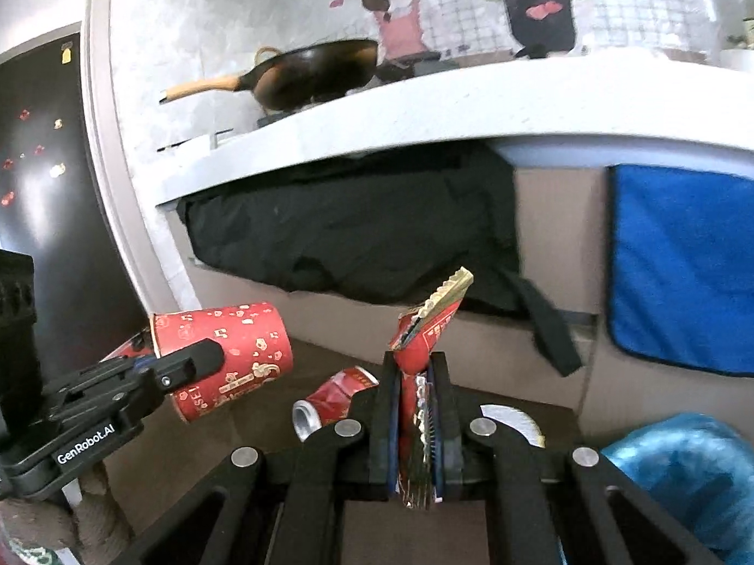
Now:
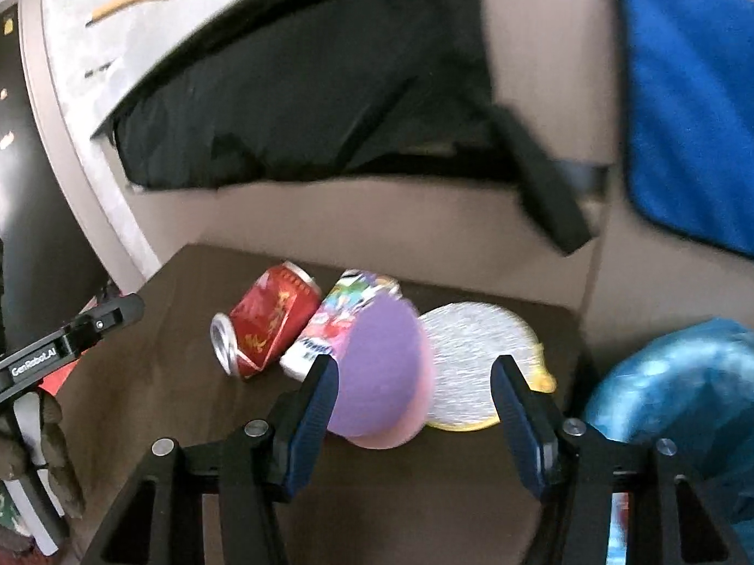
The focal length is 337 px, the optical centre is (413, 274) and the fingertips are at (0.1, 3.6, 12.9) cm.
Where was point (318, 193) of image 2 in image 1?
[382, 311]
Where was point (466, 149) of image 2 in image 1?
[496, 299]
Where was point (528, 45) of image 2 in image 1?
[545, 232]
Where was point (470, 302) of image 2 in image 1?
[497, 405]
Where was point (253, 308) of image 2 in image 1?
[330, 398]
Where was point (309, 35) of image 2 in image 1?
[388, 197]
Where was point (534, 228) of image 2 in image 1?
[541, 356]
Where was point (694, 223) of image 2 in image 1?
[658, 352]
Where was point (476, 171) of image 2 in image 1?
[502, 312]
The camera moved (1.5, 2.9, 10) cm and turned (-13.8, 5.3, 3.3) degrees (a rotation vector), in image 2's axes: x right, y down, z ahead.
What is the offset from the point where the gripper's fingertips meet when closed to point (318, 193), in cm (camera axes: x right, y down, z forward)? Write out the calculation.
Same point in image 1: (382, 311)
Lens distortion: too large to triangulate
Depth by eye ~ 30.1 cm
Right of the camera ~ -8.9 cm
Down from the camera ~ -7.6 cm
Offset = (right, down, depth) - fingertips = (-8.9, -7.6, 30.1) - (0.1, 3.6, 12.9) = (-9.0, -11.2, 17.2) cm
Would the fingertips close on that exact spot? no
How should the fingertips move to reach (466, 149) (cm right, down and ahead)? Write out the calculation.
Same point in image 1: (496, 299)
Lens distortion: too large to triangulate
Depth by eye ~ 21.2 cm
Right of the camera ~ 3.6 cm
Down from the camera ~ -8.4 cm
Offset = (right, down, depth) - fingertips = (3.6, -8.4, 21.2) - (0.1, 3.6, 12.9) = (3.5, -12.0, 8.3) cm
Would the fingertips close on that exact spot? no
